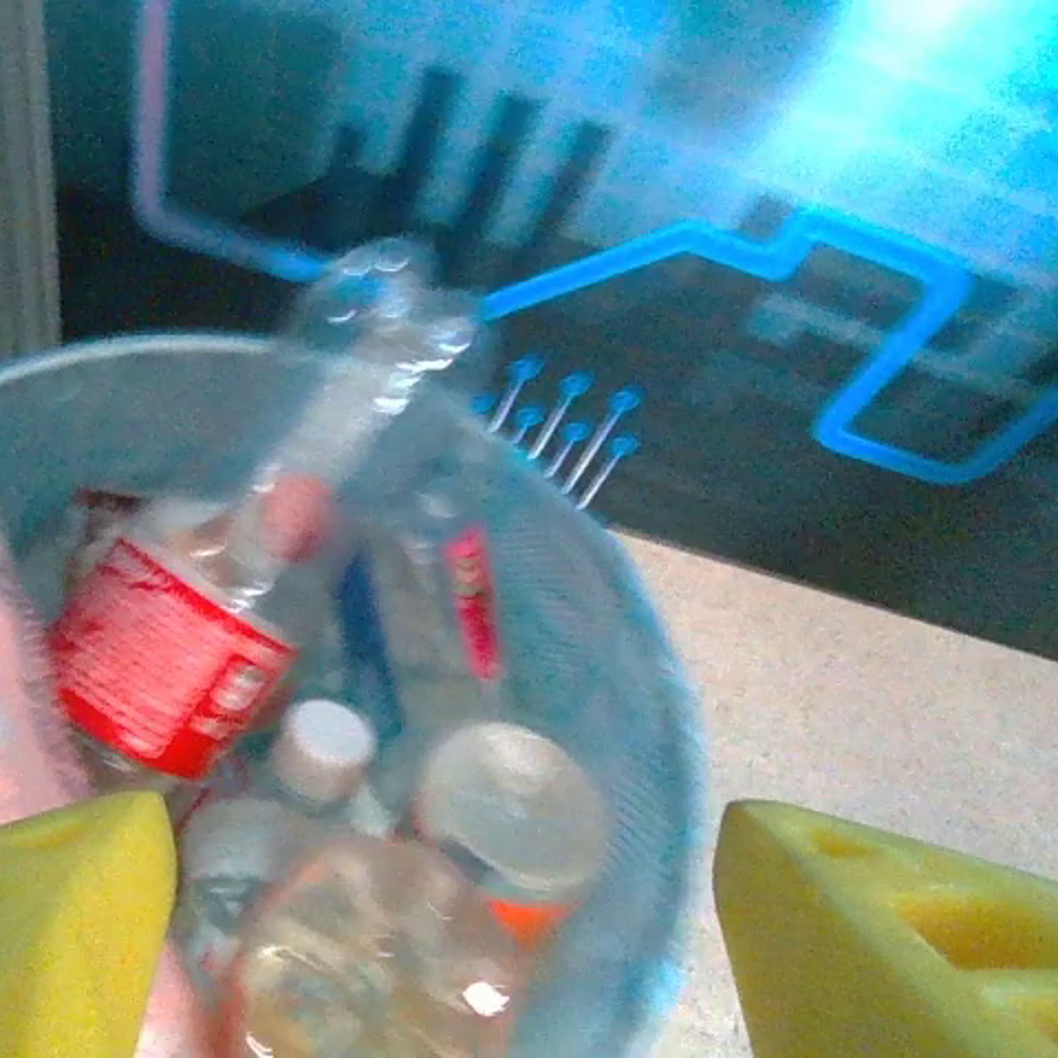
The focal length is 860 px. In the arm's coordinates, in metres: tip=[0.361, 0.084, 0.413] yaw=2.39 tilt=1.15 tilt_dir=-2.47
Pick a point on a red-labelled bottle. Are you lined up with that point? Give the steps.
Red-labelled bottle: pixel (177, 651)
Spot straight below the gripper: (279, 995)
Gap right in the image: about -0.034 m
Gap up in the image: about 0.080 m
Image right, in the arm's axes = (cos(yaw), sin(yaw)) = (cos(2.39), sin(2.39)) = (-0.731, 0.683)
Image up, in the arm's axes = (-sin(yaw), cos(yaw)) = (-0.683, -0.731)
Move = gap right * image right + gap up * image up = -0.034 * (-0.731, 0.683) + 0.080 * (-0.683, -0.731) = (-0.030, -0.082) m
Target = tip + move = (0.361, 0.084) + (-0.030, -0.082) = (0.331, 0.002) m
Distance to move = sqrt((-0.030)^2 + (-0.082)^2) = 0.087 m
Lined up (within 0.02 m)? 0.087 >= 0.02, so no
